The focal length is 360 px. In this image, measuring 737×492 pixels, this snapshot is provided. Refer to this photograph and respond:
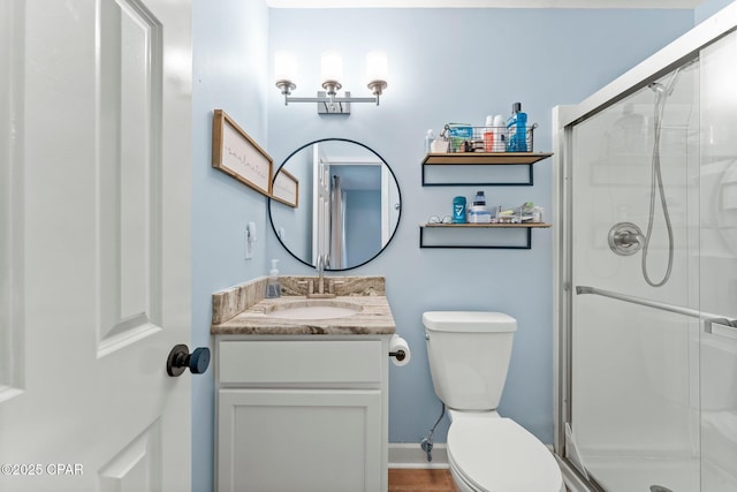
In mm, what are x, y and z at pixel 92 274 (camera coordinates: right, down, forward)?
(-341, 36, 449)

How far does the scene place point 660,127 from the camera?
1245 mm

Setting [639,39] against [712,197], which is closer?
[712,197]

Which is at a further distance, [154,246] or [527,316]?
[527,316]

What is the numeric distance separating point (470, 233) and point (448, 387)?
2.45 ft

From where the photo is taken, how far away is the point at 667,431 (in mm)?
1231

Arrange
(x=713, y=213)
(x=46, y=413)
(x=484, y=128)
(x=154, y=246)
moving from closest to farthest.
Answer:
(x=46, y=413), (x=154, y=246), (x=713, y=213), (x=484, y=128)

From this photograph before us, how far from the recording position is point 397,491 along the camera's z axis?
5.25 ft

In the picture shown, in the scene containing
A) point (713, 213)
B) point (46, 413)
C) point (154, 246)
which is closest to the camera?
point (46, 413)

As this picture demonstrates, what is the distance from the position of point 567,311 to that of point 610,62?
1.28 metres

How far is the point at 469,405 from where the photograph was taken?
1.61 metres

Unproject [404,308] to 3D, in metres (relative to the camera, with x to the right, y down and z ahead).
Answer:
(0.18, 0.31, 1.83)

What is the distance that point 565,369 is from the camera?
5.82ft

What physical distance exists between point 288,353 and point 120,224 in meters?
0.78

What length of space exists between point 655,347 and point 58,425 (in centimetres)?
163

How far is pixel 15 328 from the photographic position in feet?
1.13

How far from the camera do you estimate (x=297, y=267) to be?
6.10 feet

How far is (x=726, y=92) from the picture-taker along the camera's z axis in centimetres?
100

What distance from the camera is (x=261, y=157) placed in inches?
63.7

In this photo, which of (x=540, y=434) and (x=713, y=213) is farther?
(x=540, y=434)

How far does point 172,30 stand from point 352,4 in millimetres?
1490

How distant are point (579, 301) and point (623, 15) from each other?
147 cm

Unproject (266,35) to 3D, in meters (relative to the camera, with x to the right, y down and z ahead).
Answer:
(-0.51, -1.05, 1.81)
